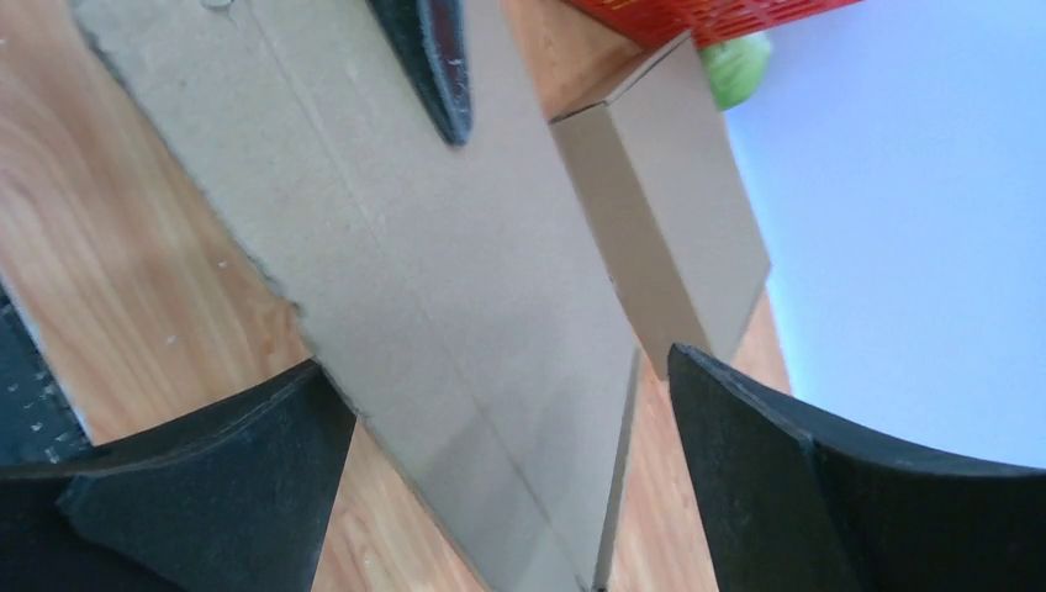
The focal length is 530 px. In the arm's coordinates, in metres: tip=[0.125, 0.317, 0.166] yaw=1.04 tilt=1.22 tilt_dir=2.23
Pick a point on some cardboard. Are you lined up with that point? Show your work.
Cardboard: pixel (640, 135)
Spot straight below the gripper: (496, 357)
Gap right in the image: about 0.226 m
Gap up in the image: about 0.180 m
Image right, in the arm's axes = (cos(yaw), sin(yaw)) = (cos(1.04), sin(1.04)) = (0.506, 0.862)
Image up, in the arm's axes = (-sin(yaw), cos(yaw)) = (-0.862, 0.506)
Move = gap right * image right + gap up * image up = 0.226 * (0.506, 0.862) + 0.180 * (-0.862, 0.506) = (-0.041, 0.286) m
Target = tip + move = (0.125, 0.317) + (-0.041, 0.286) = (0.084, 0.603) m
Distance to move = sqrt((-0.041)^2 + 0.286^2) = 0.289 m
Lined up (within 0.02 m)? 0.289 >= 0.02, so no
